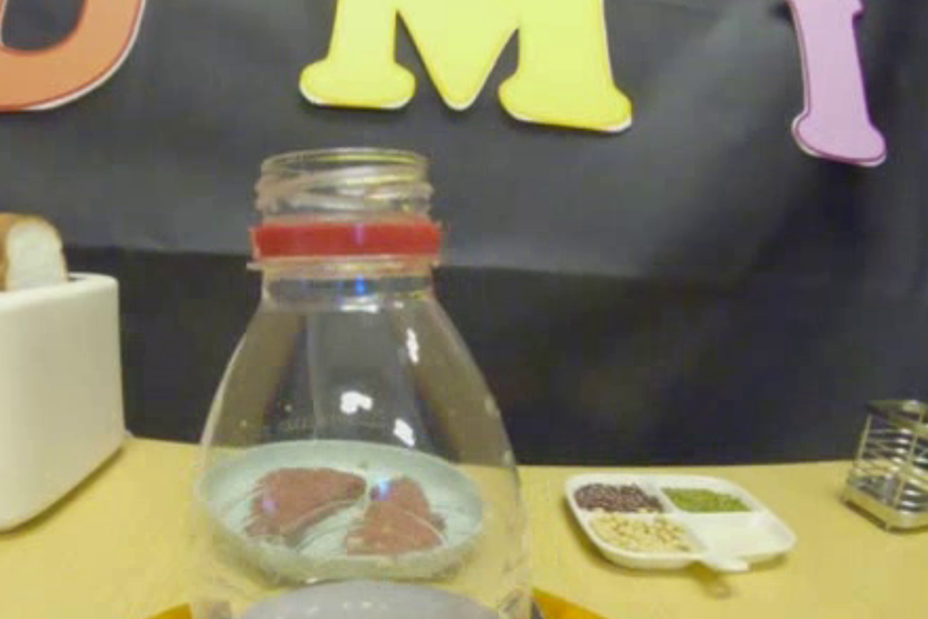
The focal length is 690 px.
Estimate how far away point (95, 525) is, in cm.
38.3
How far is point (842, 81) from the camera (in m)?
0.649
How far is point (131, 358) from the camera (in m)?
0.623
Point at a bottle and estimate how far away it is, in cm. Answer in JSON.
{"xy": [360, 603], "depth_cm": 9.5}
